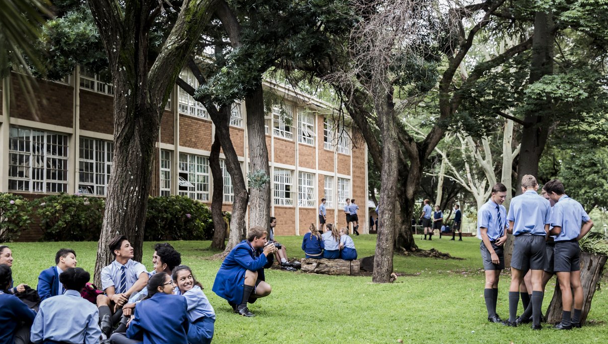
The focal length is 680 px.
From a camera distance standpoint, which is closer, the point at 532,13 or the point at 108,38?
the point at 108,38

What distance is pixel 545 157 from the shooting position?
34.2 meters

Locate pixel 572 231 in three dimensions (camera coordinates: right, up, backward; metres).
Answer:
(3.34, -0.74, -8.43)

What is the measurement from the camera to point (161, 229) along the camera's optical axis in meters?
24.0

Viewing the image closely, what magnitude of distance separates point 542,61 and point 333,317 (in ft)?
36.9

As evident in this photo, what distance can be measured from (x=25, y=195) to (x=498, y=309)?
50.1 feet

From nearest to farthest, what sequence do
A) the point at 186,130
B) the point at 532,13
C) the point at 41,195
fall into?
the point at 532,13 → the point at 41,195 → the point at 186,130

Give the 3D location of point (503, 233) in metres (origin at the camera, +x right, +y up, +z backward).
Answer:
(2.69, -0.83, -9.11)

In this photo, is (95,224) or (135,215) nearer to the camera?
(135,215)

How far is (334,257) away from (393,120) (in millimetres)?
4246

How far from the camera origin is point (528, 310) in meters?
8.92

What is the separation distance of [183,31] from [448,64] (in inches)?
636

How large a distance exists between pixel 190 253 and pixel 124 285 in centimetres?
1143

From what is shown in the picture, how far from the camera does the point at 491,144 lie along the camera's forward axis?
132 ft

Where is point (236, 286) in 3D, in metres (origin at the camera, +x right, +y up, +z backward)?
(-0.93, -1.57, -9.28)

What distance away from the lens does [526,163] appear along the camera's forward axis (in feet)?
62.0

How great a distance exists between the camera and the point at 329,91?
19286 millimetres

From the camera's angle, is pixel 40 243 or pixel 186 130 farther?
pixel 186 130

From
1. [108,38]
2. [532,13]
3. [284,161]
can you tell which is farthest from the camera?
[284,161]

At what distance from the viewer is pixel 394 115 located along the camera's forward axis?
14.9 meters

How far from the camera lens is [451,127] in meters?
19.3

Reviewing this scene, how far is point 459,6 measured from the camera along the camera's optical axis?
14728mm

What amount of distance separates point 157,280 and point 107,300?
119cm
